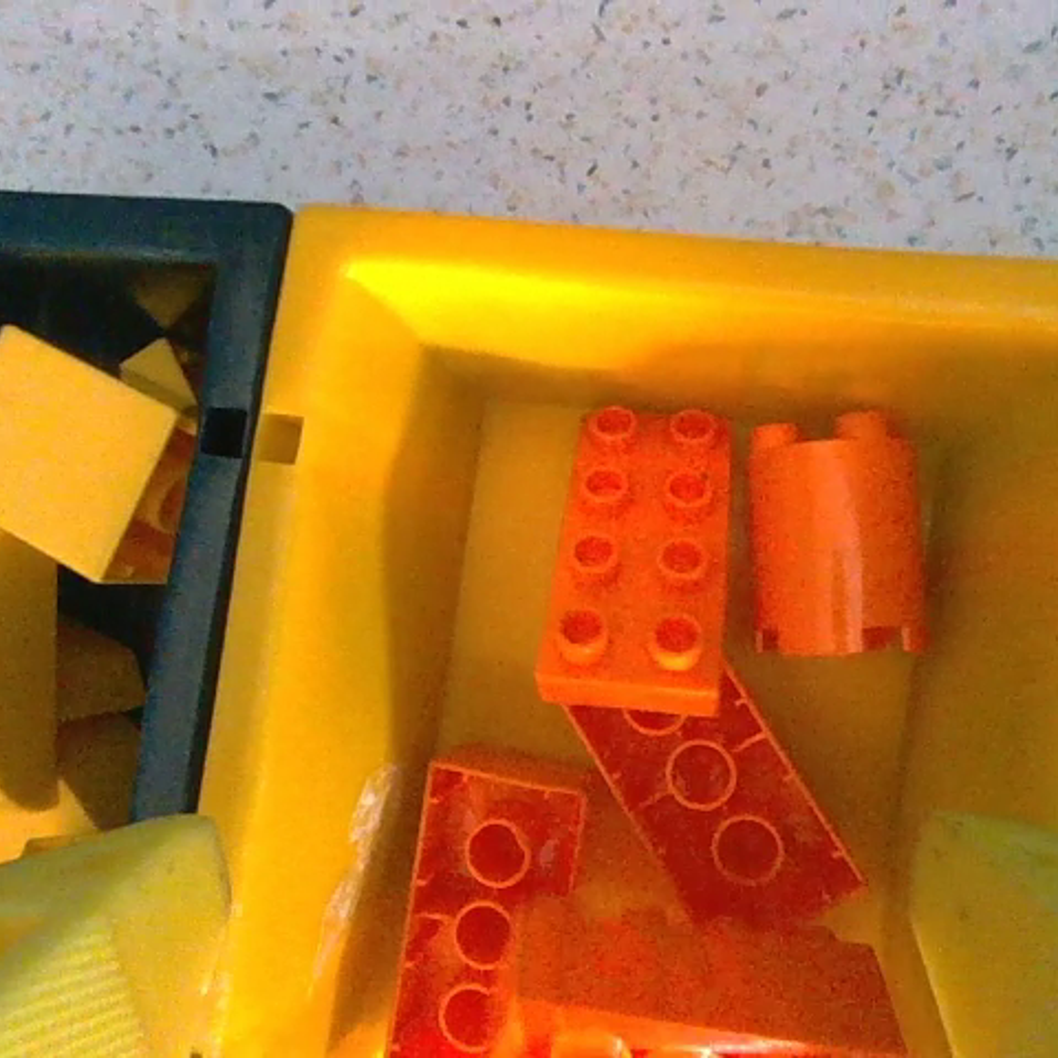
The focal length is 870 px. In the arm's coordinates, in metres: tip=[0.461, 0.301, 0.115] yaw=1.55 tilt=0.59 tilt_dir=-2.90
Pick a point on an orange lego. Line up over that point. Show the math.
Orange lego: at (631, 640)
Spot straight below the gripper: (632, 760)
Error right in the picture: about 0.003 m
Error up in the picture: about 0.023 m
Picture right, in the arm's axes = (cos(yaw), sin(yaw)) = (cos(1.55), sin(1.55)) = (0.021, 1.000)
Picture up, in the arm's axes = (-sin(yaw), cos(yaw)) = (-1.000, 0.021)
Move = error right * picture right + error up * picture up = 0.003 * (0.021, 1.000) + 0.023 * (-1.000, 0.021) = (-0.023, 0.003) m
New position = tip + move = (0.461, 0.301) + (-0.023, 0.003) = (0.438, 0.304) m
Length of the move = sqrt((-0.023)^2 + 0.003^2) = 0.023 m
Lined up already (within 0.02 m)? 0.023 >= 0.02, so no
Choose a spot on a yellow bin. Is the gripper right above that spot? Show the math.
Yellow bin: at (446, 347)
Spot straight below the gripper: (632, 760)
Error right in the picture: about -0.029 m
Error up in the picture: about 0.075 m
Picture right, in the arm's axes = (cos(yaw), sin(yaw)) = (cos(1.55), sin(1.55)) = (0.021, 1.000)
Picture up, in the arm's axes = (-sin(yaw), cos(yaw)) = (-1.000, 0.021)
Move = error right * picture right + error up * picture up = -0.029 * (0.021, 1.000) + 0.075 * (-1.000, 0.021) = (-0.076, -0.027) m
New position = tip + move = (0.461, 0.301) + (-0.076, -0.027) = (0.385, 0.274) m
Length of the move = sqrt((-0.076)^2 + (-0.027)^2) = 0.081 m
Lined up (within 0.02 m)? 0.081 >= 0.02, so no
